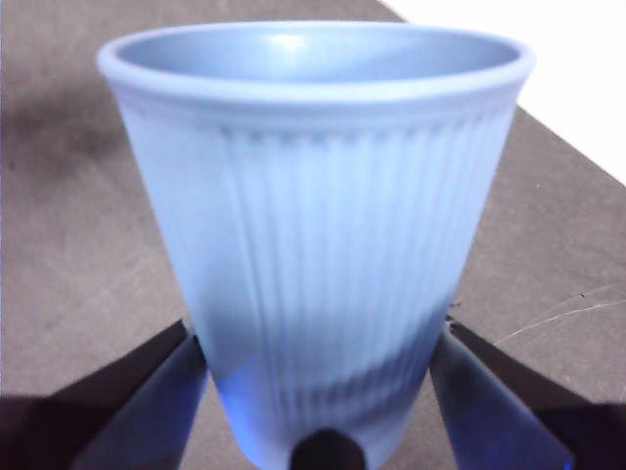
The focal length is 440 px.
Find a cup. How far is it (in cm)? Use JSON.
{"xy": [319, 225], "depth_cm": 6.3}
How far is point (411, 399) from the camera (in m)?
0.08
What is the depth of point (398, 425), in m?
0.07
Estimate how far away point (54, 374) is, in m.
0.32
